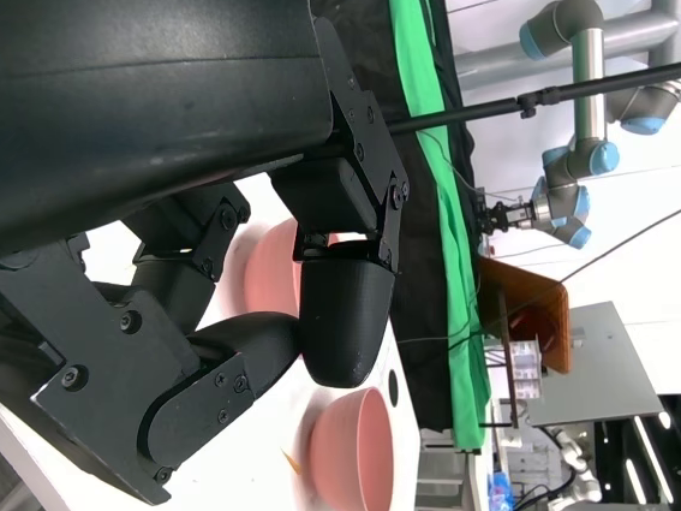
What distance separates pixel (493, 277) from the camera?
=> 128 centimetres
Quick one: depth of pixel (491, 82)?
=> 188 centimetres
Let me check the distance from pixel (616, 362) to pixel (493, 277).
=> 58 centimetres
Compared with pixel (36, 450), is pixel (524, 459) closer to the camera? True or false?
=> false
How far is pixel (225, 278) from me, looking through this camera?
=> 34 centimetres
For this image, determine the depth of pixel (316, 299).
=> 14 centimetres
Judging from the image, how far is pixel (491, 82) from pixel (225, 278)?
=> 182 centimetres
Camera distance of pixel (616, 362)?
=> 149 centimetres
